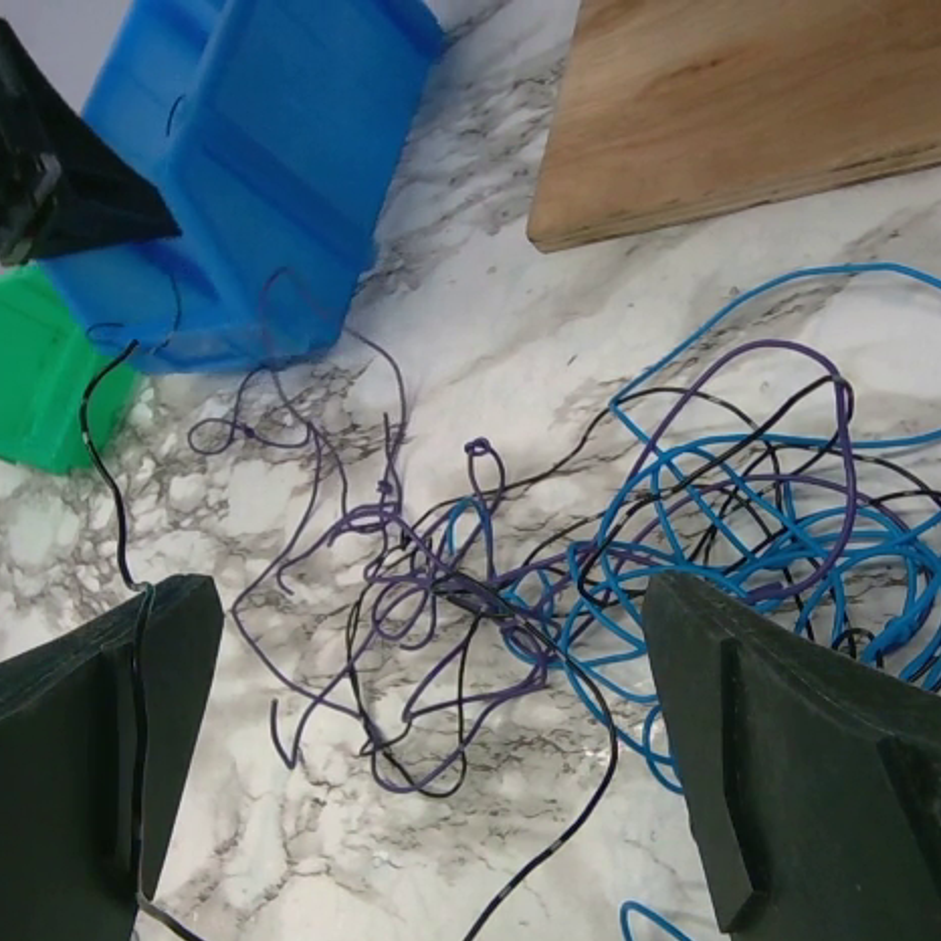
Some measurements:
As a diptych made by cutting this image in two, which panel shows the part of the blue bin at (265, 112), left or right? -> Left.
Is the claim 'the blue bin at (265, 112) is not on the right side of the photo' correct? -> Yes.
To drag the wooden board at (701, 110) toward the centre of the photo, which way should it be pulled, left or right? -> Left.
